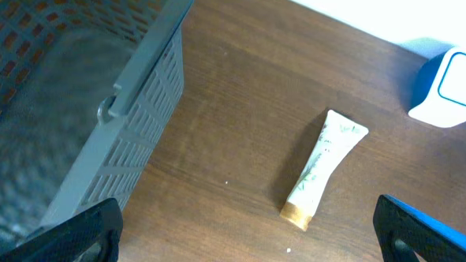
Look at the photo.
> What side-to-side motion aligns the claw with the tube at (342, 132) (m)? A rough figure will do. Use a full sentence.
Compared with the fingertips, the tube sits off to the side by 0.16 metres to the right.
> Is the tube still farther away than 0.26 metres along the line the tool tip is pointing?
Yes
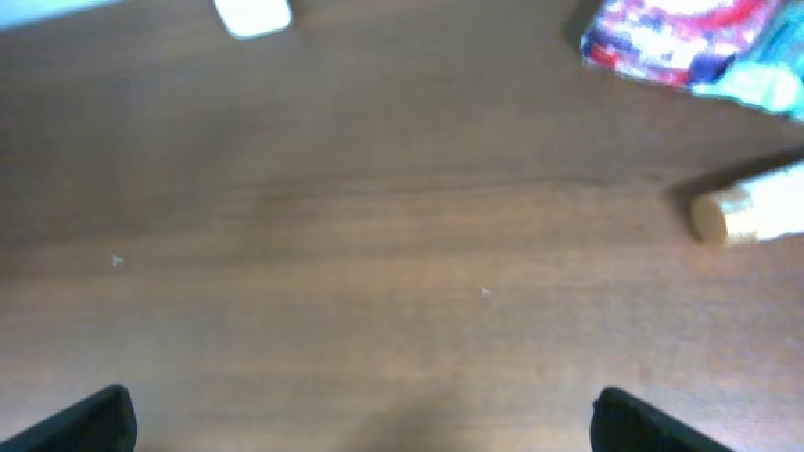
> What side-to-side motion aligns the claw with the white tube at (753, 212) (m)? A rough figure will do. Use a full sentence.
Compared with the fingertips, the white tube at (753, 212) sits off to the side by 0.32 metres to the right.
> Is the white tube at (753, 212) still farther away than 0.2 metres along the line the tool tip is pointing?
Yes
